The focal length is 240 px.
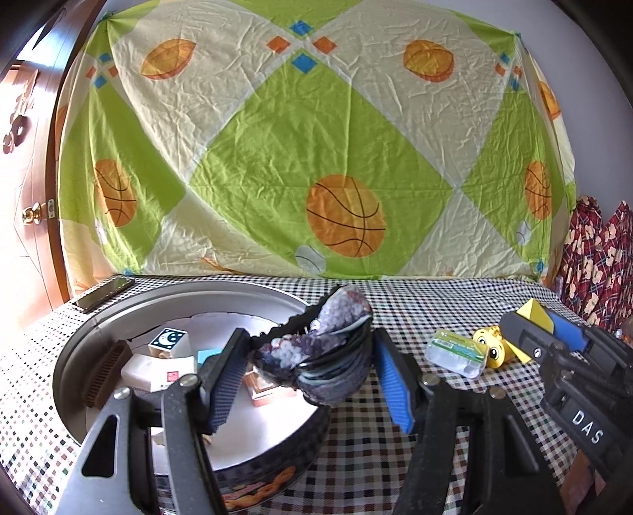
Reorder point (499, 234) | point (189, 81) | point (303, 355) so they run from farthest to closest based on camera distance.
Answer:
point (499, 234)
point (189, 81)
point (303, 355)

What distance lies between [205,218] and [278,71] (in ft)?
1.07

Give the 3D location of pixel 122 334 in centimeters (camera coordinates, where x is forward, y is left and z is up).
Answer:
(23.2, 23.8, -8.1)

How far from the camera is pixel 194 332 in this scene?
285mm

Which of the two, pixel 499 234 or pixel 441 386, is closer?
pixel 441 386

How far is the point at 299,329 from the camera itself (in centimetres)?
11.4

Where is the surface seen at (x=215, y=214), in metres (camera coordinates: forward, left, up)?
(0.447, 0.188, 0.111)

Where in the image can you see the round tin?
[79,345]

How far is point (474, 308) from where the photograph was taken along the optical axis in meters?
0.38

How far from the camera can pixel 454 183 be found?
0.42 metres

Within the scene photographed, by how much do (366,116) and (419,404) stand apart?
0.46 metres

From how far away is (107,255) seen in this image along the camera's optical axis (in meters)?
0.45

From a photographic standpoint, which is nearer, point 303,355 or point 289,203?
point 303,355

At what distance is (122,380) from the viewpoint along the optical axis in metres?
0.18

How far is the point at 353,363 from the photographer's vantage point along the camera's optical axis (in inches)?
3.89

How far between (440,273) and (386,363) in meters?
0.49

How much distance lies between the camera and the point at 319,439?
14.1 cm

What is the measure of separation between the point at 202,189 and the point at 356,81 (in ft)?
1.20
